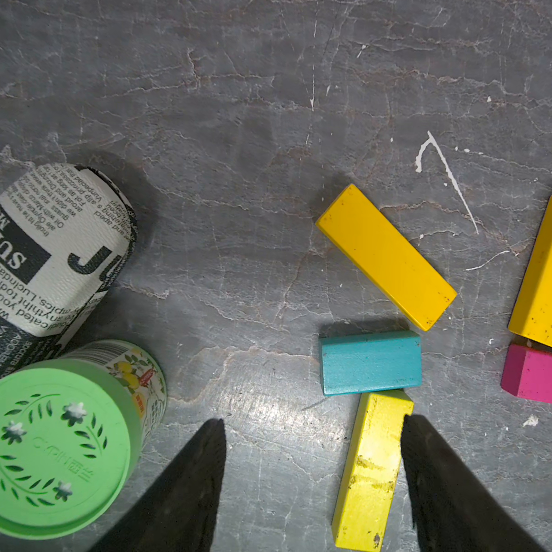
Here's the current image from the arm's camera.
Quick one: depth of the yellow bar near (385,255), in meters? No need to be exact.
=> 0.18 meters
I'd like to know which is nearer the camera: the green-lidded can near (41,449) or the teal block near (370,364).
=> the green-lidded can
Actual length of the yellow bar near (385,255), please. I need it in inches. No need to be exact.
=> 4 inches
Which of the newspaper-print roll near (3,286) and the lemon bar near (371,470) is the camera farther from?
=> the lemon bar
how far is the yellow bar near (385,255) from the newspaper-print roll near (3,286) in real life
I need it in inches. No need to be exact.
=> 7 inches
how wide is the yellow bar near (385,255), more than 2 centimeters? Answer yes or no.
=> yes
